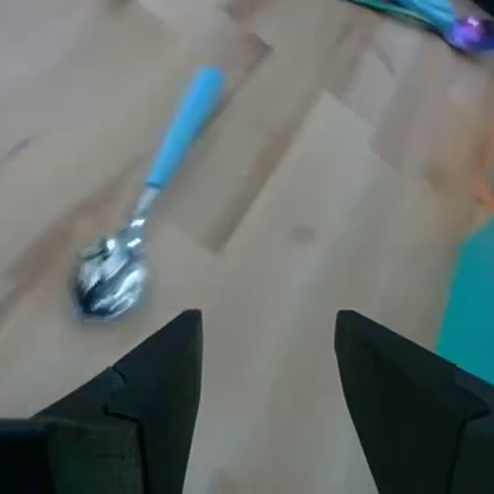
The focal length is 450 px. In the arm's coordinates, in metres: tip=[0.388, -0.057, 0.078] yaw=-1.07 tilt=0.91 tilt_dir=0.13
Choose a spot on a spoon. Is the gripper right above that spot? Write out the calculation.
Spoon: at (139, 236)
Spot straight below the gripper: (167, 387)
Gap right in the image ≈ -0.018 m
Gap up in the image ≈ 0.065 m
Image right, in the arm's axes = (cos(yaw), sin(yaw)) = (cos(-1.07), sin(-1.07)) = (0.480, -0.877)
Image up, in the arm's axes = (-sin(yaw), cos(yaw)) = (0.877, 0.480)
Move = gap right × image right + gap up × image up = -0.018 × (0.480, -0.877) + 0.065 × (0.877, 0.480) = (0.048, 0.047) m
Goal = tip + move = (0.388, -0.057) + (0.048, 0.047) = (0.436, -0.010) m
Length of the move = √(0.048² + 0.047²) = 0.067 m
Lined up (within 0.02 m)? 0.067 ≥ 0.02, so no
